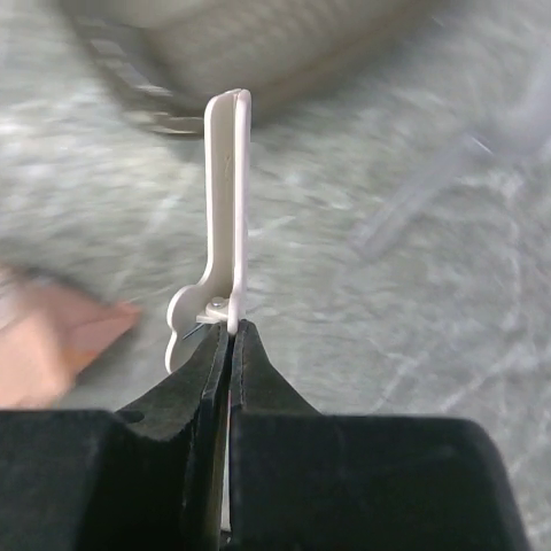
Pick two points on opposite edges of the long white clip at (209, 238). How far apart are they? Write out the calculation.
True size ≈ 6.8 cm
Edges: (205, 324), (217, 96)
Size in the image = √((217 − 205)² + (324 − 96)²) = 228 px
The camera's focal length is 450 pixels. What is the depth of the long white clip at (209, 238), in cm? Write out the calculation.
Distance from the camera = focal length × true size ÷ size in the image = 450 × 6.8 ÷ 228 = 13.4 cm
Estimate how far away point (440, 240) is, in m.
0.352
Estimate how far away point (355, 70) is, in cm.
34.2
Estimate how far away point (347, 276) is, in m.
0.356
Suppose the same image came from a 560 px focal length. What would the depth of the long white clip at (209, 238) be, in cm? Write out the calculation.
Distance from the camera = focal length × true size ÷ size in the image = 560 × 6.8 ÷ 228 = 16.7 cm
